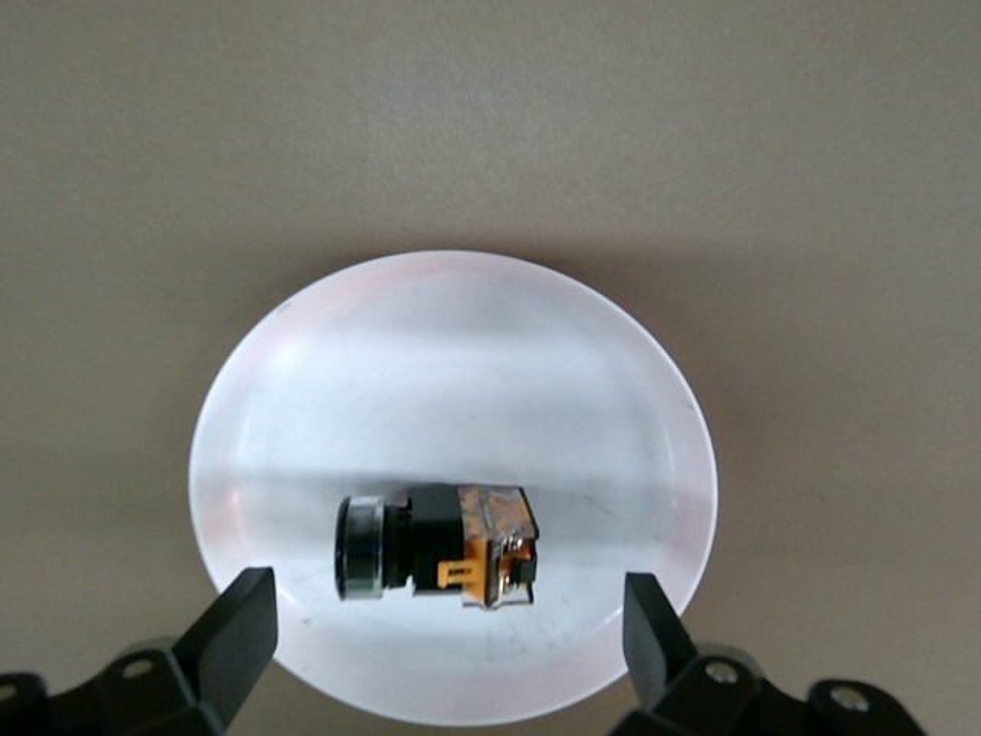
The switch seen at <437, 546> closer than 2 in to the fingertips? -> yep
